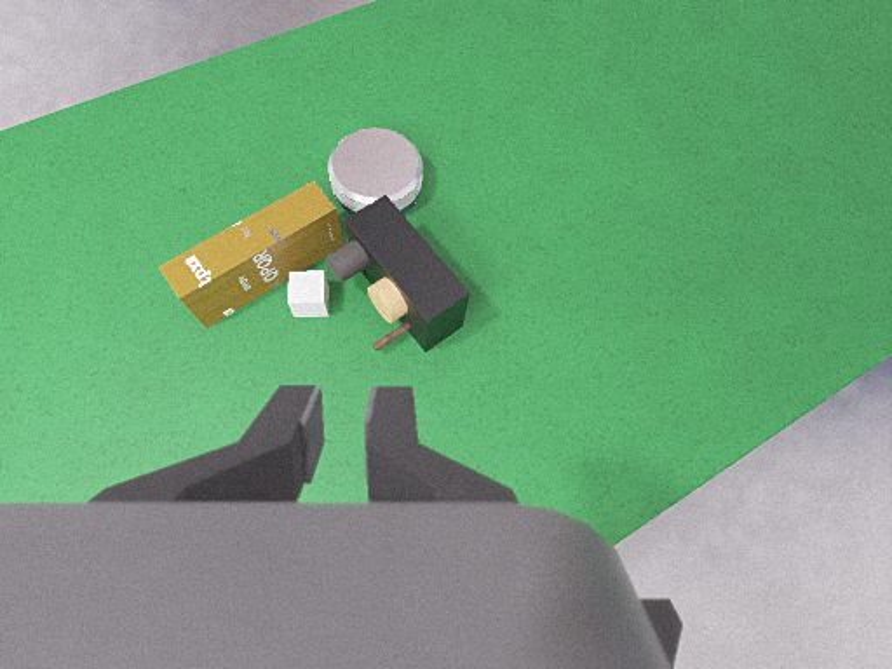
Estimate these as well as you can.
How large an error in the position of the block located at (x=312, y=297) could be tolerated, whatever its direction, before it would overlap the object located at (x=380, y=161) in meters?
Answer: 0.072
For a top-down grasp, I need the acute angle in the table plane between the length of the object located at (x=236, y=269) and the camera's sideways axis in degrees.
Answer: 38
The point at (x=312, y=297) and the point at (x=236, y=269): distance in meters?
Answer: 0.062
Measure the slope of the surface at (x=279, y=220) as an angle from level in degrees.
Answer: 0
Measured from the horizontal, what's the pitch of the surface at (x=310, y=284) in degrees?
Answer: 0
